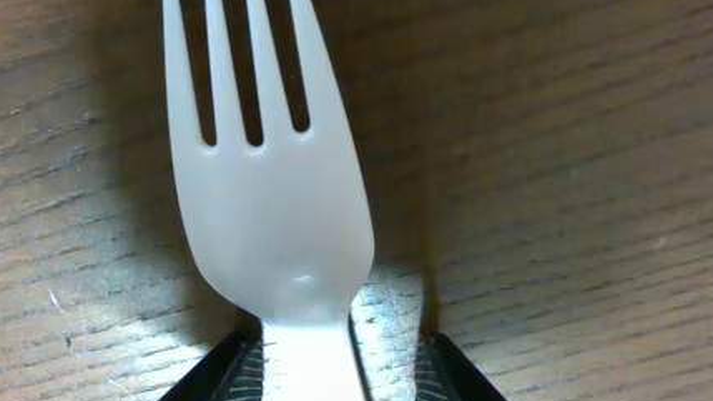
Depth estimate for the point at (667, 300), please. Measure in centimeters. 9.6 cm
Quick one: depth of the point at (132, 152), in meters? 0.079 m
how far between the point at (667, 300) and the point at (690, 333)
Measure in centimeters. 1.0 cm
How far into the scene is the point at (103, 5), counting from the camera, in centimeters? 6.9 cm
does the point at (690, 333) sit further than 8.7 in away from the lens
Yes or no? no
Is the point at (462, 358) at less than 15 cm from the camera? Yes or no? yes
